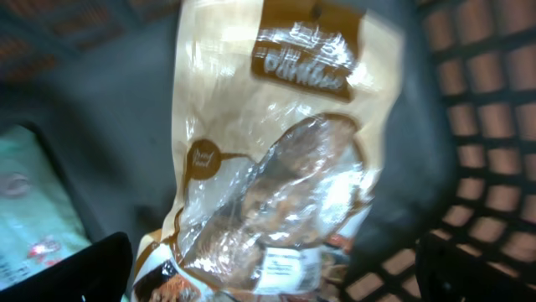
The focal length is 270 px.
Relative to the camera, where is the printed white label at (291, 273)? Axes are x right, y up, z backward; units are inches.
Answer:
(0.6, -3.3, -7.4)
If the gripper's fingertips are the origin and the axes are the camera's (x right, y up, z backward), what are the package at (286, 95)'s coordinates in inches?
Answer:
(0.4, 2.7, -2.7)
